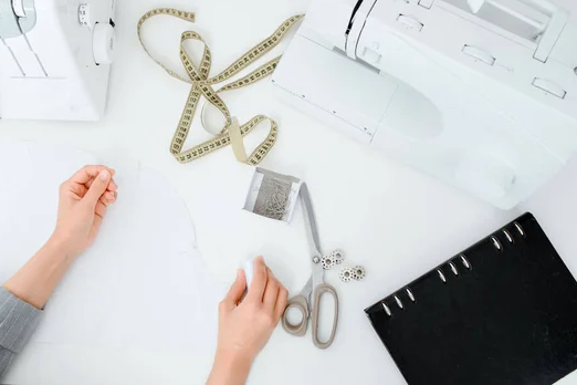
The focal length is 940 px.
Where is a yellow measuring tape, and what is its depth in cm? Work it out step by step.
Pixel: (212, 94)
Edges: (190, 12), (239, 160)
Span in the image = √((239 − 190)² + (160 − 12)²) = 156 px
Actual span ≈ 21.0 cm
Distance = focal length × actual span ÷ span in the image = 940 × 21.0 ÷ 156 = 126.5 cm
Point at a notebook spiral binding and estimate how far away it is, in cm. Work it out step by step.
Pixel: (455, 267)
Edges: (384, 310), (523, 228)
Span in the image = √((523 − 384)² + (310 − 228)²) = 161 px
Actual span ≈ 20.0 cm
Distance = focal length × actual span ÷ span in the image = 940 × 20.0 ÷ 161 = 116.8 cm
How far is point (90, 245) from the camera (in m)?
1.209
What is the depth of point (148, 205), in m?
1.228
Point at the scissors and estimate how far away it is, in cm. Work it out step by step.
Pixel: (311, 287)
Edges: (304, 183), (313, 342)
Span in the image = √((313 − 304)² + (342 − 183)²) = 159 px
Actual span ≈ 19.9 cm
Distance = focal length × actual span ÷ span in the image = 940 × 19.9 ÷ 159 = 117.6 cm
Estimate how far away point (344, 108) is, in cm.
116.2
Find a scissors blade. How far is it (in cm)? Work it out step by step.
Pixel: (313, 238)
Edges: (304, 183), (311, 301)
Span in the image = √((311 − 304)² + (301 − 183)²) = 118 px
Actual span ≈ 15.0 cm
Distance = focal length × actual span ÷ span in the image = 940 × 15.0 ÷ 118 = 119.5 cm
